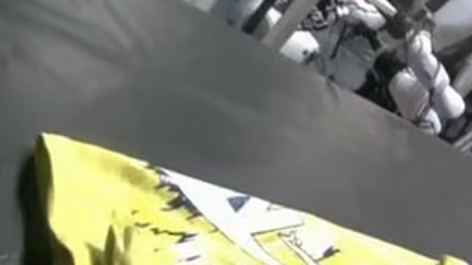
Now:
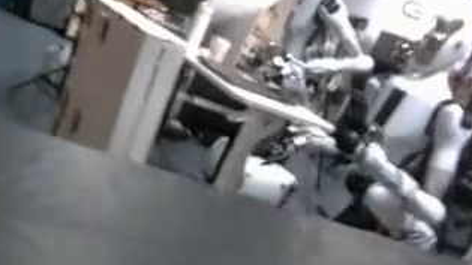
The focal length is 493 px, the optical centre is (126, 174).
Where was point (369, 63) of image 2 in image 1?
out of view
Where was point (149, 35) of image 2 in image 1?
out of view
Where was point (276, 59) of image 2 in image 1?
out of view
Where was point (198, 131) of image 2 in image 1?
out of view
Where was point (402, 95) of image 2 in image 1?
out of view
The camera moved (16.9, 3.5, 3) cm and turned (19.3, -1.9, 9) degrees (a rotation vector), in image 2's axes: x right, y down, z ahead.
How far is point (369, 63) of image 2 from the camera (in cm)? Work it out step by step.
Same point in image 1: out of view, so can't triangulate
Estimated depth ≈ 257.0 cm
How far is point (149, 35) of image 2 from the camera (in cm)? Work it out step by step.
Same point in image 1: out of view, so can't triangulate
Estimated depth ≈ 114.7 cm
